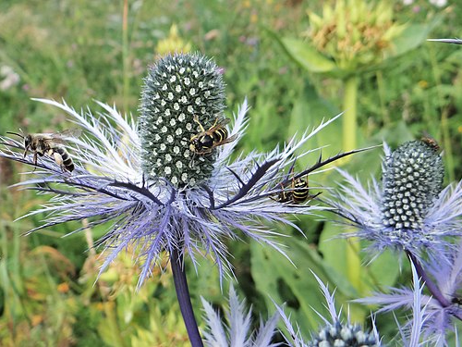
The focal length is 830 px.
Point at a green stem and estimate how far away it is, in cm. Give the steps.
Pixel: (348, 147)
Edge pixels: (348, 77), (354, 286)
Apparent size = sqrt((354 - 348)^2 + (286 - 77)^2) = 209 px
Physical size ≈ 12.9 cm
Depth = focal length * physical size / apparent size = 830 * 12.9 / 209 = 51.2 cm
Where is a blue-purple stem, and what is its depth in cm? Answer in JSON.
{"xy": [442, 297], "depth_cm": 35.6}
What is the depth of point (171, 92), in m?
0.359
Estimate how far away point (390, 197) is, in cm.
38.7
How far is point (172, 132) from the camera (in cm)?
36.4
